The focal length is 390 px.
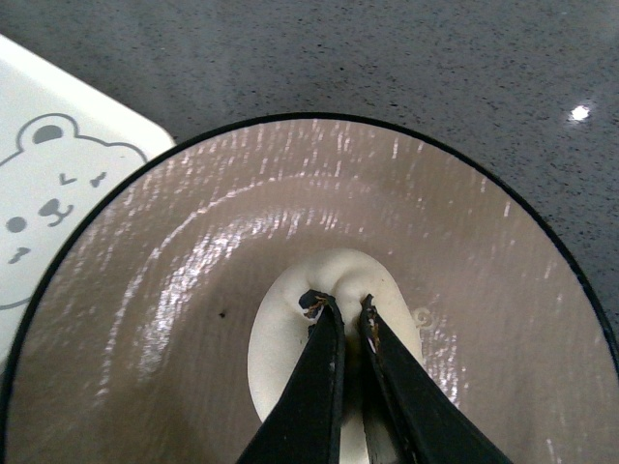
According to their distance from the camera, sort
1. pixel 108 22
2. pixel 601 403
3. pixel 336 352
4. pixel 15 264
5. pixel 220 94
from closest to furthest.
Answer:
1. pixel 336 352
2. pixel 601 403
3. pixel 15 264
4. pixel 220 94
5. pixel 108 22

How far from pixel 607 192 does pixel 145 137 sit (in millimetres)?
289

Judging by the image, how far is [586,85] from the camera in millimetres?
283

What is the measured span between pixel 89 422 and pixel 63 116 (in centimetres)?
19.8

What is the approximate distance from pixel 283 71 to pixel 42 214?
0.179m

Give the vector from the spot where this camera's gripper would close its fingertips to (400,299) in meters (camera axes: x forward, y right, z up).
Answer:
(0.008, 0.017, 0.004)

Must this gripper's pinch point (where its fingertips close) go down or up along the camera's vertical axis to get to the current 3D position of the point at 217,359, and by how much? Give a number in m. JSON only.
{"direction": "down", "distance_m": 0.029}

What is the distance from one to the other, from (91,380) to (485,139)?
256 mm

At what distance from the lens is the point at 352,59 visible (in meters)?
0.282

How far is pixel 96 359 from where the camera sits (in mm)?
143

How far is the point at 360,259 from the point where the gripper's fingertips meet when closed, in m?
0.018

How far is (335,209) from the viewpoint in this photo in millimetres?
184

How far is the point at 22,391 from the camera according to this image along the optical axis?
0.128 meters

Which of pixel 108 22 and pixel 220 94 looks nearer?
pixel 220 94

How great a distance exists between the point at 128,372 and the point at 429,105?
0.240 meters

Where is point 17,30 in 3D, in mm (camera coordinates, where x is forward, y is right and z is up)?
(285, -216, 155)

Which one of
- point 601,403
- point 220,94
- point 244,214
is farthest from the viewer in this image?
point 220,94

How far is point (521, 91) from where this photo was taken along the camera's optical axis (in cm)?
27.6

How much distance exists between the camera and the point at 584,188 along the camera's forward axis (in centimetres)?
24.1

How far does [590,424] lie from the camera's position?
0.439 feet

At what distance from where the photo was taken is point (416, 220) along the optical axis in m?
0.180

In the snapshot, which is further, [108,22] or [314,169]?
[108,22]

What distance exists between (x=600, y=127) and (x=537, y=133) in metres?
0.048

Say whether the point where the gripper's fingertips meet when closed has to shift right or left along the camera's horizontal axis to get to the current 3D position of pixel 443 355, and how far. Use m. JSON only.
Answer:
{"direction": "right", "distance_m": 0.048}

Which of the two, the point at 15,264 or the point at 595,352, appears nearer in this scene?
the point at 595,352

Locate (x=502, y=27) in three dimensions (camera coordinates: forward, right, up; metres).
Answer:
(0.307, 0.156, 0.169)

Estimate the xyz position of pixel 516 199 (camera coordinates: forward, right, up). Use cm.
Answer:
(17.0, 9.2, 1.7)
